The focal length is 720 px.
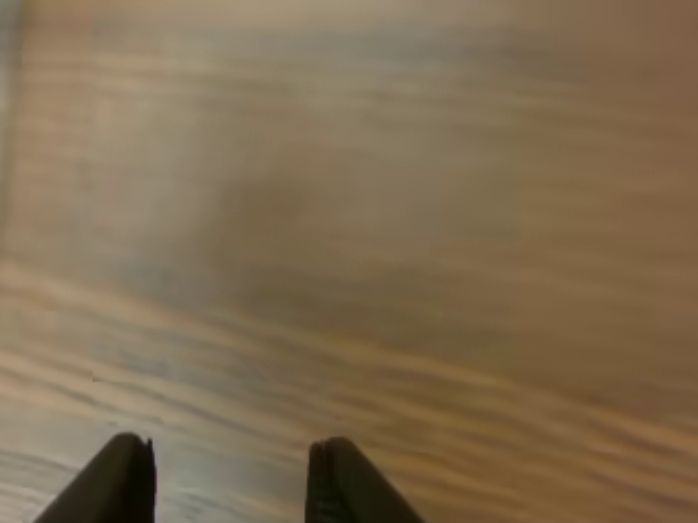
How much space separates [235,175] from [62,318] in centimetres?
8.5

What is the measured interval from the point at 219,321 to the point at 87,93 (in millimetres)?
97

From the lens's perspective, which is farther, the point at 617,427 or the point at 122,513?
the point at 617,427

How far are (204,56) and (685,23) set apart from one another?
169mm

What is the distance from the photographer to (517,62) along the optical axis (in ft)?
0.859

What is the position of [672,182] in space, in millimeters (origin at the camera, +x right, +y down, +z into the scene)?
(114, -29, 277)

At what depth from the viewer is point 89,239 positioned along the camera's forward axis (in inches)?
9.99

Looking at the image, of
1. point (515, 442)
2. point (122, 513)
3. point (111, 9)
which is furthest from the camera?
point (515, 442)

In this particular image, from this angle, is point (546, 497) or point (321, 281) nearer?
point (321, 281)

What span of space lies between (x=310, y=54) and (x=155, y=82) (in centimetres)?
5.6

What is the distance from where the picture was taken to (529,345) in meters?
0.282

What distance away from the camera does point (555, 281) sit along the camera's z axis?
27.9 centimetres

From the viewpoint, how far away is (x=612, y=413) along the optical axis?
29.1 centimetres

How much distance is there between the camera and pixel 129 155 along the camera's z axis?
0.820 feet

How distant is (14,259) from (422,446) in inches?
6.68

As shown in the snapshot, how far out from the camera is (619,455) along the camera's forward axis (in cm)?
29.5

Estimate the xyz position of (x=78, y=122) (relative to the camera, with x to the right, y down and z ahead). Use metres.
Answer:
(-0.098, -0.050, 0.245)

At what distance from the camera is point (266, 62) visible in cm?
25.0

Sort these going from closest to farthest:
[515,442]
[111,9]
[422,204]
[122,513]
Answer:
[122,513], [111,9], [422,204], [515,442]

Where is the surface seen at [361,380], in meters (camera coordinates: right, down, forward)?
(0.003, 0.044, 0.277)

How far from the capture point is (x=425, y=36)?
0.256 meters

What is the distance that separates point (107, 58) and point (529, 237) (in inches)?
6.53
